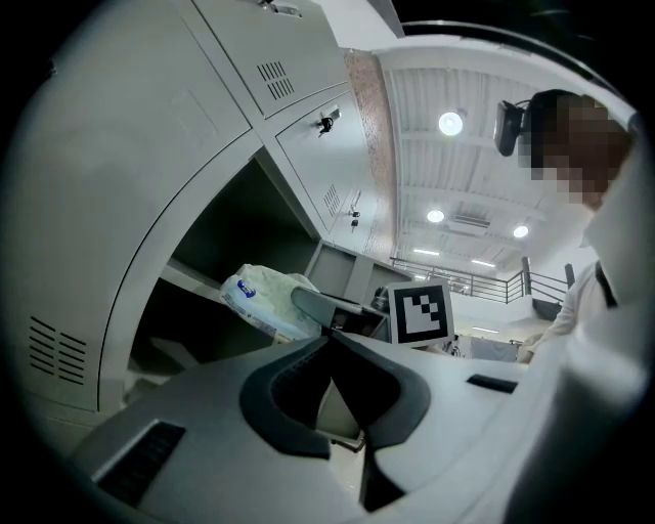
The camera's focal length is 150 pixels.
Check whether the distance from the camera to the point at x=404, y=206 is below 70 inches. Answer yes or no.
no
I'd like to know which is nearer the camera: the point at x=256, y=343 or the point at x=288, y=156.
the point at x=288, y=156
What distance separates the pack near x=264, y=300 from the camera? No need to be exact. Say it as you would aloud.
eight inches
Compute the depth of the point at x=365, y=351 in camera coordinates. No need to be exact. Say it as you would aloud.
three inches
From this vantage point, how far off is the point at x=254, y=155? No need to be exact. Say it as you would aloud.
eight inches
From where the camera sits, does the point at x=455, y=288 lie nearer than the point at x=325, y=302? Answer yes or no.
no
